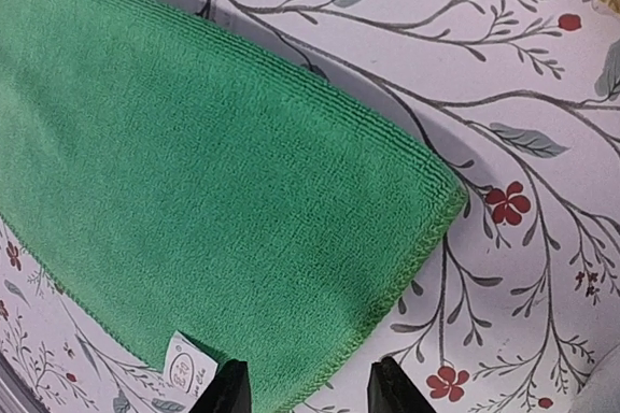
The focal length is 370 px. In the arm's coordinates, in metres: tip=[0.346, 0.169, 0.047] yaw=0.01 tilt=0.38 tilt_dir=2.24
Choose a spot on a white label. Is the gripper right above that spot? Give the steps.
White label: pixel (188, 367)
Where the gripper would land: (329, 322)
Error right in the image ≈ -0.059 m
Error up in the image ≈ -0.029 m
Image right, in the arm's axes = (cos(yaw), sin(yaw)) = (cos(0.01), sin(0.01)) = (1.000, 0.010)
Image up, in the arm's axes = (-sin(yaw), cos(yaw)) = (-0.010, 1.000)
Move = error right · image right + error up · image up = -0.059 · (1.000, 0.010) + (-0.029) · (-0.010, 1.000) = (-0.059, -0.030) m
New position = tip + move = (0.346, 0.169) + (-0.059, -0.030) = (0.287, 0.139) m
Length of the move = √((-0.059)² + (-0.030)²) = 0.066 m
Lined up (within 0.02 m)? 0.066 ≥ 0.02, so no
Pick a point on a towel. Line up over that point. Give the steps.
Towel: pixel (206, 194)
Where the gripper would land: (329, 322)
Error right in the image ≈ -0.045 m
Error up in the image ≈ 0.045 m
Image right, in the arm's axes = (cos(yaw), sin(yaw)) = (cos(0.01), sin(0.01)) = (1.000, 0.010)
Image up, in the arm's axes = (-sin(yaw), cos(yaw)) = (-0.010, 1.000)
Move = error right · image right + error up · image up = -0.045 · (1.000, 0.010) + 0.045 · (-0.010, 1.000) = (-0.045, 0.045) m
New position = tip + move = (0.346, 0.169) + (-0.045, 0.045) = (0.301, 0.214) m
Length of the move = √((-0.045)² + 0.045²) = 0.064 m
Lined up before the move (within 0.02 m)? 0.064 ≥ 0.02, so no
